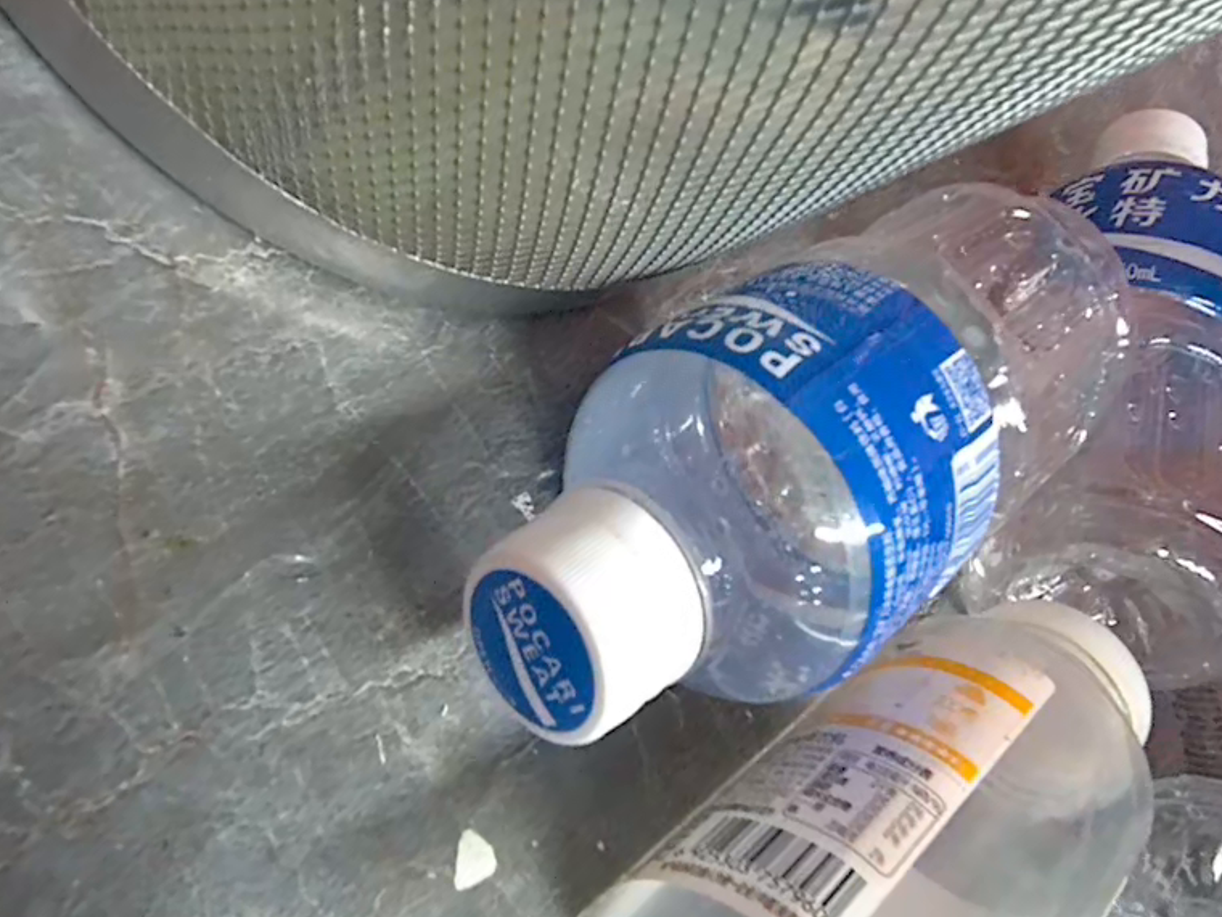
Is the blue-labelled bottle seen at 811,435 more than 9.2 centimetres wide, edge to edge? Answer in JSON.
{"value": false}
